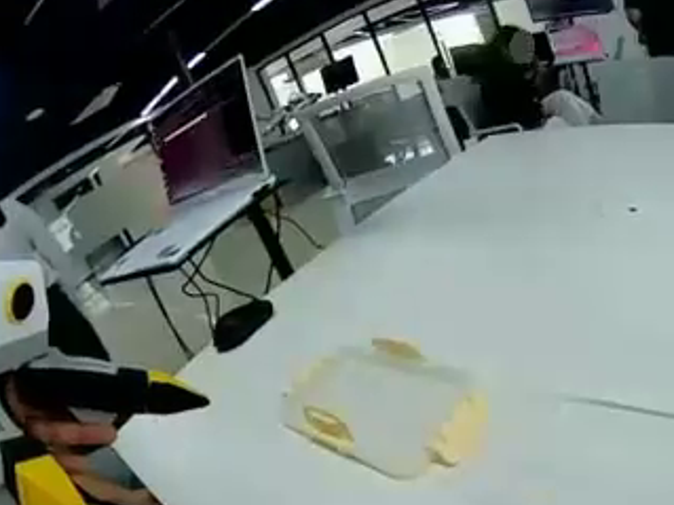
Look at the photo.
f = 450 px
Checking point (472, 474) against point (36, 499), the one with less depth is point (36, 499).
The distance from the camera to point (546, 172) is 75.4 centimeters.
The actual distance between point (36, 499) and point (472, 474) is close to 25.7 centimeters.
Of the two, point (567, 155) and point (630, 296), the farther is point (567, 155).
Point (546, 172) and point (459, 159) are 32.8 centimeters apart.
